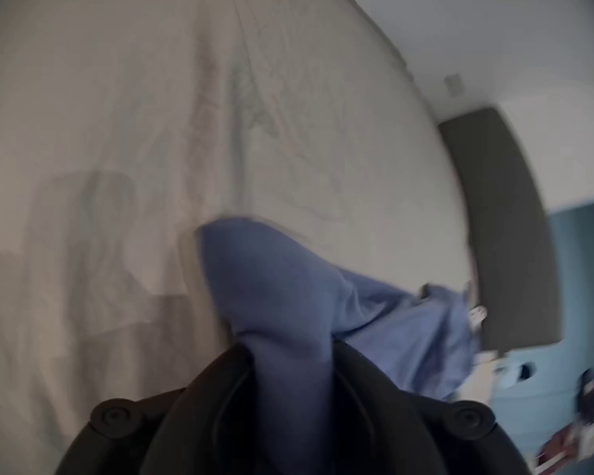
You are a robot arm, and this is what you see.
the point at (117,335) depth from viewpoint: 6.7 centimetres
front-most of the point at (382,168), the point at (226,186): the point at (226,186)
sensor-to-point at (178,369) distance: 8.3 centimetres
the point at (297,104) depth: 18.0 centimetres
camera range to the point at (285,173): 15.5 centimetres
